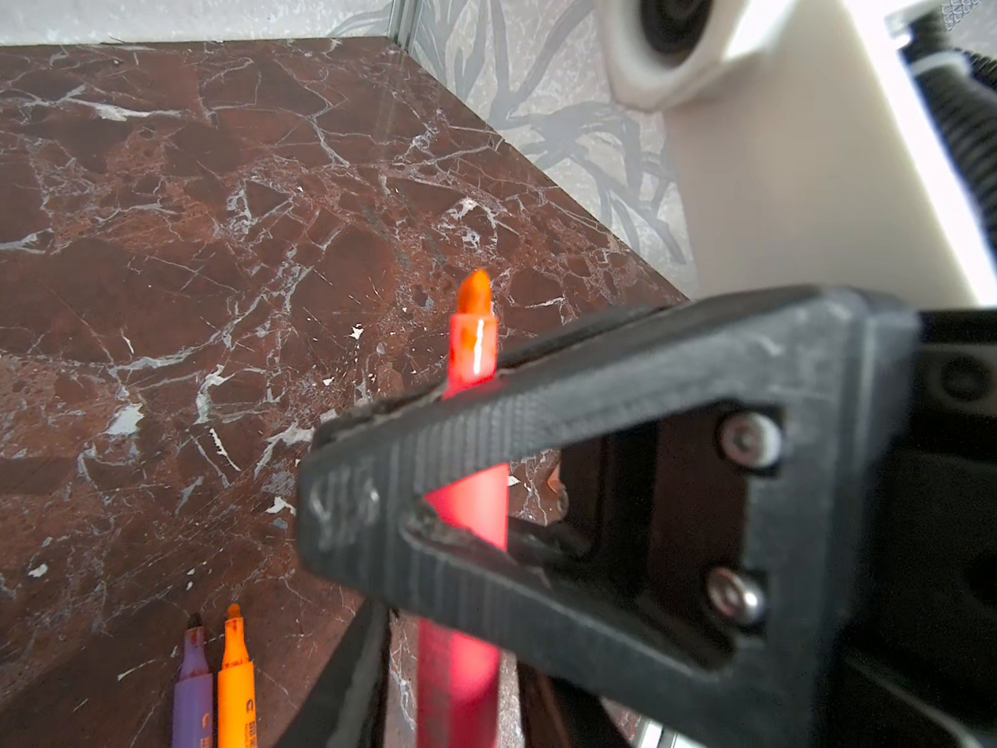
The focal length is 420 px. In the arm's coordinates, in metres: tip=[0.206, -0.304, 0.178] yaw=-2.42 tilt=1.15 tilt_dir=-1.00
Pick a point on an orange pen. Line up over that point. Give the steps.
Orange pen: at (236, 680)
Spot straight below the gripper: (344, 677)
Offset right in the picture ≈ -0.052 m
Offset up in the picture ≈ -0.003 m
Picture right, in the arm's axes = (cos(yaw), sin(yaw)) = (cos(-2.42), sin(-2.42)) = (-0.751, -0.661)
Picture up, in the arm's axes = (-sin(yaw), cos(yaw)) = (0.661, -0.751)
Move = offset right × picture right + offset up × picture up = -0.052 × (-0.751, -0.661) + (-0.003) × (0.661, -0.751) = (0.037, 0.037) m
New position = tip + move = (0.206, -0.304) + (0.037, 0.037) = (0.243, -0.267) m
Length of the move = √(0.037² + 0.037²) = 0.052 m
Already lined up (within 0.02 m)? 0.052 ≥ 0.02, so no
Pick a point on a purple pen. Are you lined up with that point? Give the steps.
Purple pen: at (194, 693)
Spot straight below the gripper: (344, 677)
Offset right in the picture ≈ -0.068 m
Offset up in the picture ≈ -0.007 m
Picture right, in the arm's axes = (cos(yaw), sin(yaw)) = (cos(-2.42), sin(-2.42)) = (-0.751, -0.661)
Picture up, in the arm's axes = (-sin(yaw), cos(yaw)) = (0.661, -0.751)
Move = offset right × picture right + offset up × picture up = -0.068 × (-0.751, -0.661) + (-0.007) × (0.661, -0.751) = (0.046, 0.050) m
New position = tip + move = (0.206, -0.304) + (0.046, 0.050) = (0.252, -0.254) m
Length of the move = √(0.046² + 0.050²) = 0.068 m
Lined up (within 0.02 m)? 0.068 ≥ 0.02, so no
